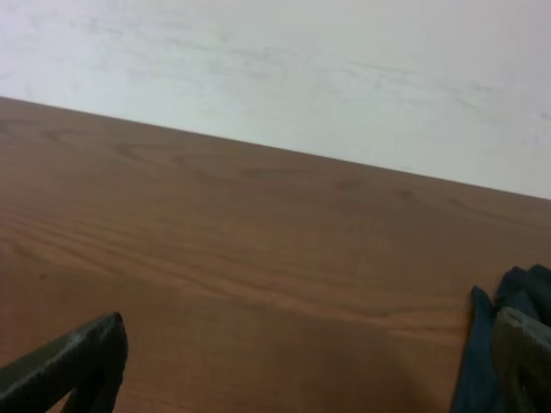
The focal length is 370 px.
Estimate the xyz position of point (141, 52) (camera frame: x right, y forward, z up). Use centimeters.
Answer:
(-20.2, 58.1, 23.5)

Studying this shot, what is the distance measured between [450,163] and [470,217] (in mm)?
111

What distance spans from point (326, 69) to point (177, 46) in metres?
0.23

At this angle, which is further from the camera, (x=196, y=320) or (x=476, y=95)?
(x=476, y=95)

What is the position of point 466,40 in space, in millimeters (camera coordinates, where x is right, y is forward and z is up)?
(256, 475, 222)

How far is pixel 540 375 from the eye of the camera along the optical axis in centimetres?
7.0

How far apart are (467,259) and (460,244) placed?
27 mm

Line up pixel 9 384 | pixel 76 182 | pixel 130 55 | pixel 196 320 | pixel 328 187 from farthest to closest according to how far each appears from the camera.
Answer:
1. pixel 130 55
2. pixel 328 187
3. pixel 76 182
4. pixel 196 320
5. pixel 9 384

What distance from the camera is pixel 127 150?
0.55 meters

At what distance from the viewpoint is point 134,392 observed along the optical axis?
0.823 feet

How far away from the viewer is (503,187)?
0.56m

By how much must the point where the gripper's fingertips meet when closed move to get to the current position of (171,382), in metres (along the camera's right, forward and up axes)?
(-0.078, 0.164, -0.085)

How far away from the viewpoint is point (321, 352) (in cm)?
28.8

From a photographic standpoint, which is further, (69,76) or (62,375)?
(69,76)

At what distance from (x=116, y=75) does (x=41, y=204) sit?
27.9 cm

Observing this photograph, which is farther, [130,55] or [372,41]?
[130,55]

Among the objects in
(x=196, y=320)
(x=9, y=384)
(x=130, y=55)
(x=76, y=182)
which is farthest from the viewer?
(x=130, y=55)

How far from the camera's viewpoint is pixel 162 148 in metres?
0.57

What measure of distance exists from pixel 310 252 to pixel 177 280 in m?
0.14

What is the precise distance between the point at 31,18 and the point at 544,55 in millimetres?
746

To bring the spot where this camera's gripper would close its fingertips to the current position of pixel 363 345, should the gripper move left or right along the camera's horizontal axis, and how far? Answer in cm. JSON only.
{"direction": "right", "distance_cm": 6.4}

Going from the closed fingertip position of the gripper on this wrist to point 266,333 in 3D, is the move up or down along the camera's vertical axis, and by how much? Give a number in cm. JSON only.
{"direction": "down", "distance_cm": 6.7}

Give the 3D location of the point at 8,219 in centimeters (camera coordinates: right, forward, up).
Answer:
(-26.7, 39.3, -1.3)

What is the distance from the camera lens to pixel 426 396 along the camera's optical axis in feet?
0.86

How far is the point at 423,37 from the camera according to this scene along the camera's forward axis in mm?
485

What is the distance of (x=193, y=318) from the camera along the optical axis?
30.7 centimetres

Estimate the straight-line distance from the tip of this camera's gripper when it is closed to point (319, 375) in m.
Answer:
0.20
